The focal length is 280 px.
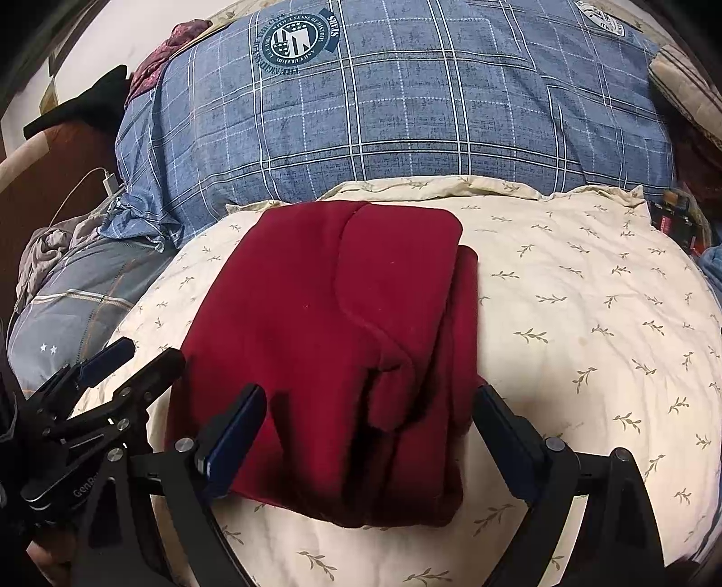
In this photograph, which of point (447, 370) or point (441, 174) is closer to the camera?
point (447, 370)

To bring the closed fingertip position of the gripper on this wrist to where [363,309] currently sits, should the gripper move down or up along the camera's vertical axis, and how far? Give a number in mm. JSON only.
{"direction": "up", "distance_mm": 36}

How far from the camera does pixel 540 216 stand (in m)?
0.278

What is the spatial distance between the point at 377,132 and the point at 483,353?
341 mm

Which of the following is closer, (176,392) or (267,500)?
(267,500)

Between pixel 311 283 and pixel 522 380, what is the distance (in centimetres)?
14.8

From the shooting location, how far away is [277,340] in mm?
149

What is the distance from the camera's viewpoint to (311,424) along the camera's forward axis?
117 mm

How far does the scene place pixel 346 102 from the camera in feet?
1.104

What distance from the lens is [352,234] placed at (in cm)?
19.0

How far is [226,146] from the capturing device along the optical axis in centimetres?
38.8

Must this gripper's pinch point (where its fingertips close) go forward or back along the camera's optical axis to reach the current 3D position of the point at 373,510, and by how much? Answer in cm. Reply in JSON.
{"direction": "back", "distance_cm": 2.5}

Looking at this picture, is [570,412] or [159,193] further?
[159,193]

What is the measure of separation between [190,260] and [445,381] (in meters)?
0.425

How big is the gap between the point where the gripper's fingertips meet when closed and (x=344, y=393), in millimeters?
15

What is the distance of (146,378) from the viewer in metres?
0.110

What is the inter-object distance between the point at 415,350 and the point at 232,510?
16.0cm

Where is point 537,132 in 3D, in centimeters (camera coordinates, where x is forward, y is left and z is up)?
(28.6, -25.0, 25.6)

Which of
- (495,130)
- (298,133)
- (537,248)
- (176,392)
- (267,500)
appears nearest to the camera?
(267,500)

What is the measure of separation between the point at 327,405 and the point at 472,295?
0.130 m

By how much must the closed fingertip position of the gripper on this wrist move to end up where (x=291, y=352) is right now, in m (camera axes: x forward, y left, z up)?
(0.013, 0.040, 0.013)

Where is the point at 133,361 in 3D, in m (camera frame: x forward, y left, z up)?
(0.249, 0.287, -0.066)

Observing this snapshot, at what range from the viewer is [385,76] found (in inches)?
12.00

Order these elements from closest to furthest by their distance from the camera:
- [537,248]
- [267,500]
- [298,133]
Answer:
[267,500] → [537,248] → [298,133]

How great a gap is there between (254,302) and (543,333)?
7.90 inches

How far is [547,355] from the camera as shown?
0.158 metres

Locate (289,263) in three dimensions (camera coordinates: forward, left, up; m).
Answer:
(0.181, 0.051, 0.030)
